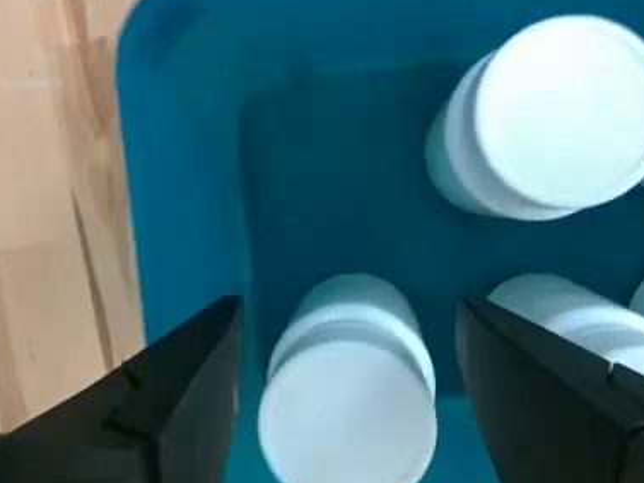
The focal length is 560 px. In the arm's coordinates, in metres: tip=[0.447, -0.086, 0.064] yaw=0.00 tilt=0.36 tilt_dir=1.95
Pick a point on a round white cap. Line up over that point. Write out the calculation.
Round white cap: at (573, 96)
Spot straight below the gripper: (366, 311)
Gap right in the picture ≈ 0.038 m
Gap up in the picture ≈ 0.043 m
Picture right, in the arm's axes = (cos(yaw), sin(yaw)) = (cos(0.00), sin(0.00)) = (1.000, 0.000)
Picture up, in the arm's axes = (-sin(yaw), cos(yaw)) = (0.000, 1.000)
Move = gap right × picture right + gap up × picture up = 0.038 × (1.000, 0.000) + 0.043 × (0.000, 1.000) = (0.038, 0.043) m
Goal = tip + move = (0.447, -0.086) + (0.038, 0.043) = (0.485, -0.043) m
Distance to move = √(0.038² + 0.043²) = 0.057 m
Lined up before the move (within 0.02 m)? 0.057 ≥ 0.02, so no
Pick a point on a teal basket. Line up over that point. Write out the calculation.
Teal basket: at (296, 60)
Spot straight below the gripper: (366, 311)
Gap right in the picture ≈ -0.025 m
Gap up in the picture ≈ 0.070 m
Picture right, in the arm's axes = (cos(yaw), sin(yaw)) = (cos(0.00), sin(0.00)) = (1.000, 0.000)
Picture up, in the arm's axes = (-sin(yaw), cos(yaw)) = (0.000, 1.000)
Move = gap right × picture right + gap up × picture up = -0.025 × (1.000, 0.000) + 0.070 × (0.000, 1.000) = (-0.025, 0.070) m
Goal = tip + move = (0.447, -0.086) + (-0.025, 0.070) = (0.422, -0.016) m
Distance to move = √((-0.025)² + 0.070²) = 0.074 m
Lined up before the move (within 0.02 m)? 0.074 ≥ 0.02, so no
